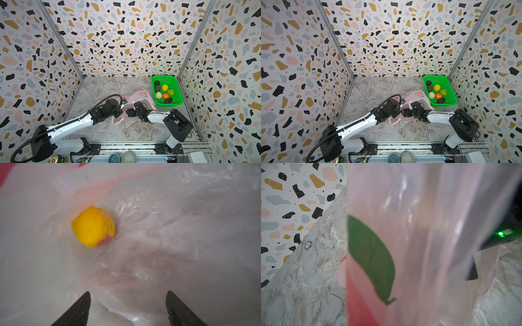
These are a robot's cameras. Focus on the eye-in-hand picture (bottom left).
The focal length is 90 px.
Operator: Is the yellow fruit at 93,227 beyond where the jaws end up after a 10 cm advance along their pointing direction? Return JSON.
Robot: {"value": false}
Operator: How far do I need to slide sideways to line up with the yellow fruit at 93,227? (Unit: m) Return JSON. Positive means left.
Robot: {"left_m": 0.047}
